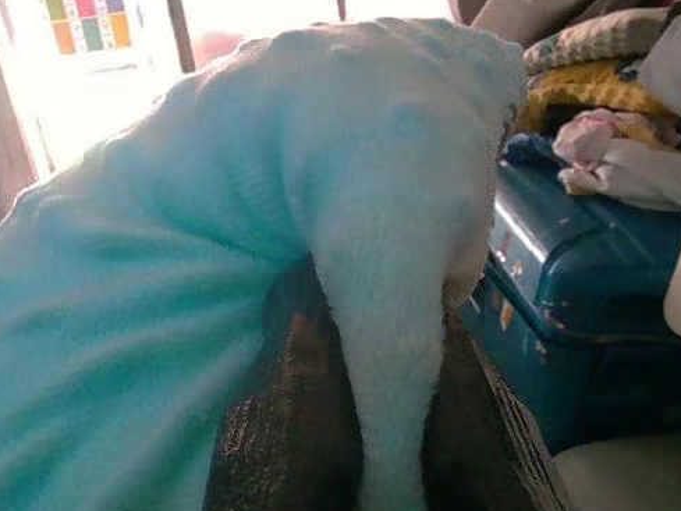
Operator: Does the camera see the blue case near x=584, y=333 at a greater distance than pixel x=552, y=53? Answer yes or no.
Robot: no
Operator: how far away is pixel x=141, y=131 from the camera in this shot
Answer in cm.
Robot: Pixel x=141, y=131 is at a depth of 12.4 centimetres.
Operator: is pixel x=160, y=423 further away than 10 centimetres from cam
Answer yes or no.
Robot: no
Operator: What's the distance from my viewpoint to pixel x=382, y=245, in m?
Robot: The distance from the camera to pixel x=382, y=245 is 0.069 metres.
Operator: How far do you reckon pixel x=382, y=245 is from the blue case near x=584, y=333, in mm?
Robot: The blue case near x=584, y=333 lies at a distance from pixel x=382, y=245 of about 641 millimetres.
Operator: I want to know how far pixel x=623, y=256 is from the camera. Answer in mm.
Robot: The distance between the lens and pixel x=623, y=256 is 644 millimetres.
